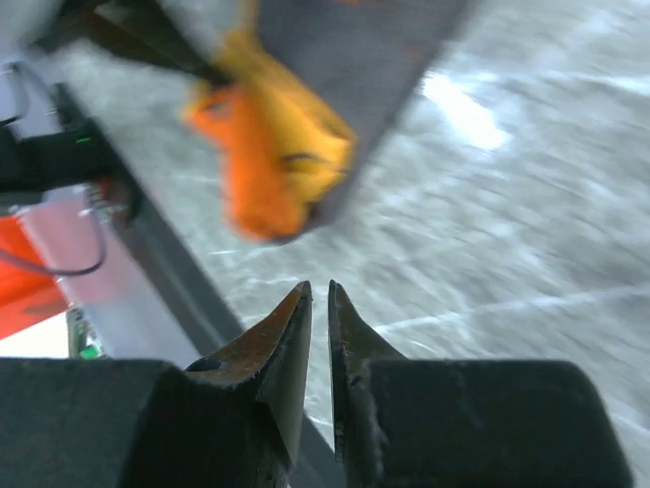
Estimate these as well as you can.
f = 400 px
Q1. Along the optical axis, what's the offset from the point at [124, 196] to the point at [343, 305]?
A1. Around -0.350 m.

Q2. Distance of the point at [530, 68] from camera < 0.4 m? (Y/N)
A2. Y.

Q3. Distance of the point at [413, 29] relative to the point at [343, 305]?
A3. Around 0.147 m.

